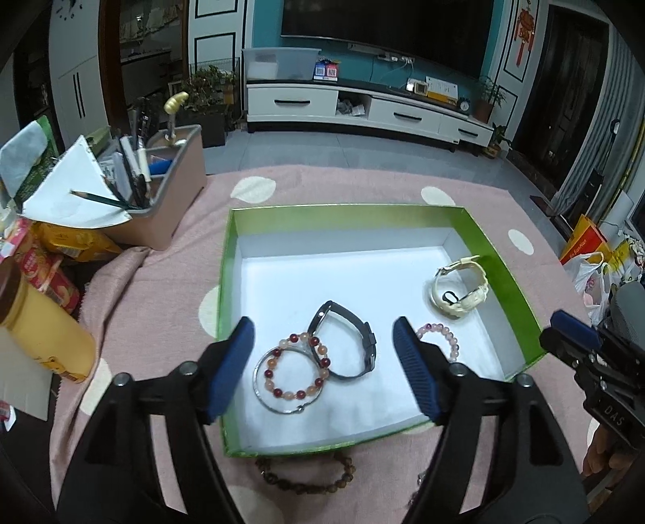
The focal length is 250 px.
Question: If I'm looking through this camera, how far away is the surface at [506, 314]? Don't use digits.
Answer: twenty-one centimetres

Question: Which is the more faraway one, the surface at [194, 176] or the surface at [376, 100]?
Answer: the surface at [376, 100]

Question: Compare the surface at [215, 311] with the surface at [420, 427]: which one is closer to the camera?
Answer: the surface at [420, 427]

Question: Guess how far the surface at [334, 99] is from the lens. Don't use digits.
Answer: one hundred forty-one centimetres

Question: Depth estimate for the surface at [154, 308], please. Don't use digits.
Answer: twenty-two centimetres

